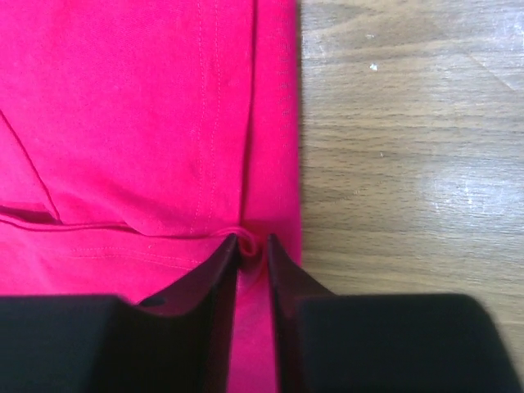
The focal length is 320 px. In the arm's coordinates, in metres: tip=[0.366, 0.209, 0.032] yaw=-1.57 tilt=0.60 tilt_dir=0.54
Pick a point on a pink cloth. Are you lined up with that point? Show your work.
Pink cloth: pixel (150, 135)
Where the gripper would land if it went straight down: (254, 236)
Gap right in the image ~ -0.053 m
Gap up in the image ~ 0.045 m
Image right, in the arm's axes = (cos(yaw), sin(yaw)) = (cos(-1.57), sin(-1.57)) = (0.001, -1.000)
Image up, in the arm's axes = (-sin(yaw), cos(yaw)) = (1.000, 0.001)
Move = gap right * image right + gap up * image up = -0.053 * (0.001, -1.000) + 0.045 * (1.000, 0.001) = (0.045, 0.053) m
New position = tip + move = (0.366, 0.209) + (0.045, 0.053) = (0.411, 0.262) m
Distance to move = sqrt(0.045**2 + 0.053**2) = 0.070 m
Lined up (within 0.02 m)? 0.070 >= 0.02, so no
